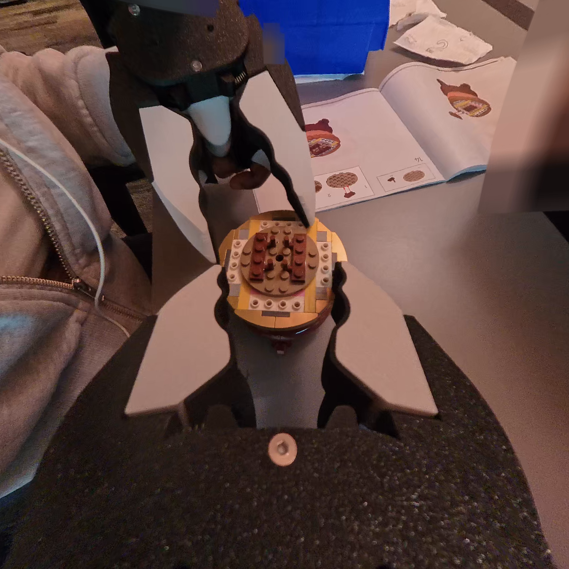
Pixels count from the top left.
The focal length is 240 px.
Looking at this photo, what's the depth of the spot at pixel (71, 237) in centimetres? Answer in a sentence. From the viewpoint of this photo, the spot at pixel (71, 237) is 18.0 cm away.
I'm trying to figure out how much farther back the spot at pixel (200, 206) is than the spot at pixel (141, 380). Any idea in centimetres? Answer in a sentence. Along the viewing axis, the spot at pixel (200, 206) lies beyond the spot at pixel (141, 380) by 7.3 cm.
How far is the spot at pixel (228, 355) to the spot at pixel (298, 357) in centimetres? Answer in a sentence. The estimated distance from the spot at pixel (298, 357) to the spot at pixel (228, 355) is 12.1 cm.
Along the viewing direction, how far away is the spot at pixel (298, 357) in centimetres? Answer in a sentence. The spot at pixel (298, 357) is at a depth of 18.6 cm.
What's the distance to the spot at pixel (341, 126) from the camera position in centimetres? Answer in a sentence. From where the picture was taken, the spot at pixel (341, 126) is about 29.4 cm away.
Less than 10 cm between the lens and the spot at pixel (483, 376)? True or false? false
What is the distance between the camera and the spot at pixel (228, 355) in centimetres? Answer in a sentence. The image puts the spot at pixel (228, 355) at a depth of 7.4 cm.
Taking depth into account, what's the distance between the spot at pixel (141, 380) and the spot at pixel (71, 237) in centimetres? Answer in a sentence. A string stretched from the spot at pixel (141, 380) to the spot at pixel (71, 237) would measure 17.7 cm.
